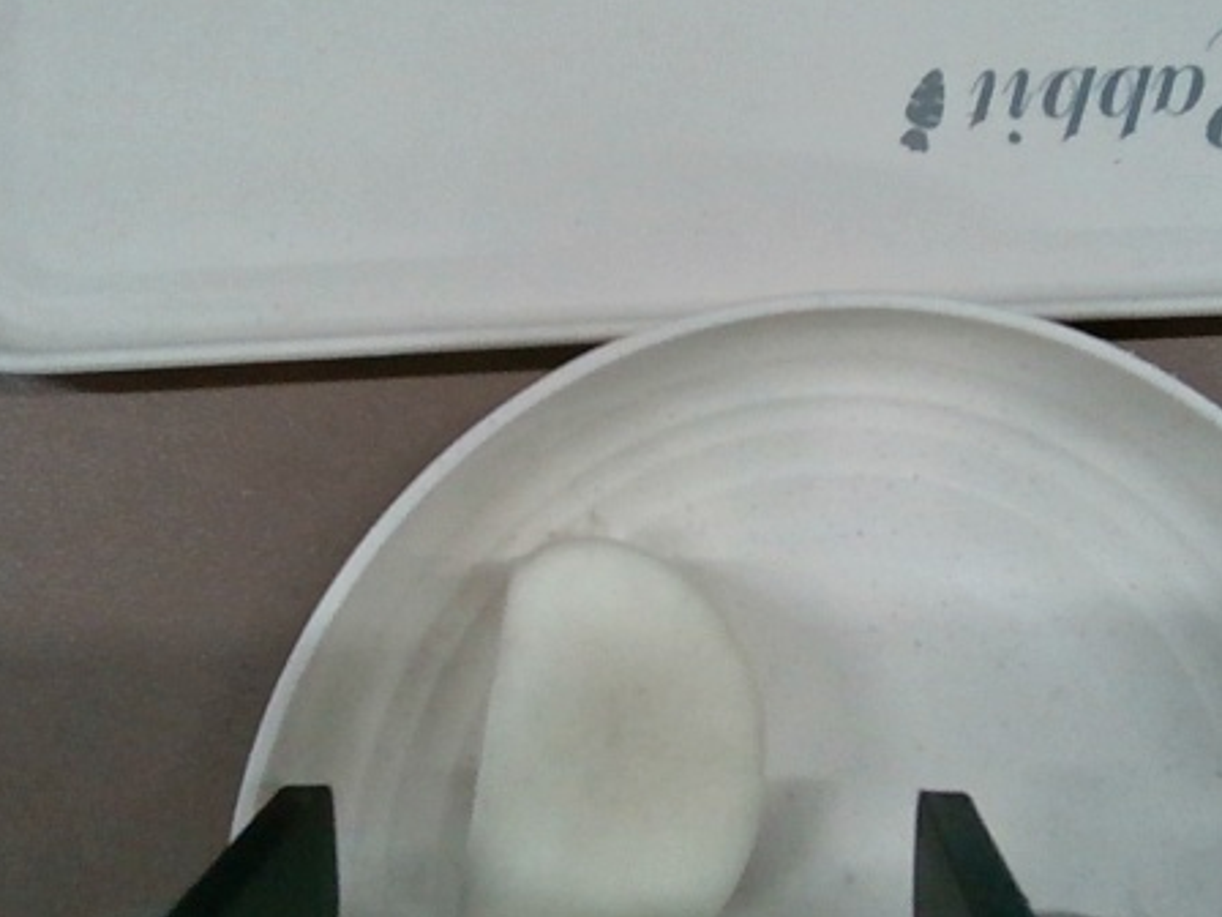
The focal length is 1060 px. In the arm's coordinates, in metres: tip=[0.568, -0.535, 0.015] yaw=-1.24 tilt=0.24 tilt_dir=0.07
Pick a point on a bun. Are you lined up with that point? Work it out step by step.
Bun: at (615, 749)
Where the gripper would land: (624, 859)
Gap right in the picture ≈ -0.001 m
Gap up in the picture ≈ 0.017 m
Picture right, in the arm's axes = (cos(yaw), sin(yaw)) = (cos(-1.24), sin(-1.24)) = (0.325, -0.946)
Picture up, in the arm's axes = (-sin(yaw), cos(yaw)) = (0.946, 0.325)
Move = gap right × picture right + gap up × picture up = -0.001 × (0.325, -0.946) + 0.017 × (0.946, 0.325) = (0.016, 0.006) m
Goal = tip + move = (0.568, -0.535) + (0.016, 0.006) = (0.584, -0.529) m
Length of the move = √(0.016² + 0.006²) = 0.017 m
Lined up (within 0.02 m)? 0.017 < 0.02, so yes
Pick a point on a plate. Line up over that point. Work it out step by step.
Plate: at (1119, 615)
Where the gripper would land: (624, 859)
Gap right in the picture ≈ 0.086 m
Gap up in the picture ≈ 0.036 m
Picture right, in the arm's axes = (cos(yaw), sin(yaw)) = (cos(-1.24), sin(-1.24)) = (0.325, -0.946)
Picture up, in the arm's axes = (-sin(yaw), cos(yaw)) = (0.946, 0.325)
Move = gap right × picture right + gap up × picture up = 0.086 × (0.325, -0.946) + 0.036 × (0.946, 0.325) = (0.062, -0.070) m
Goal = tip + move = (0.568, -0.535) + (0.062, -0.070) = (0.630, -0.605) m
Length of the move = √(0.062² + (-0.070)²) = 0.094 m
Lined up before the move (within 0.02 m)? 0.094 ≥ 0.02, so no
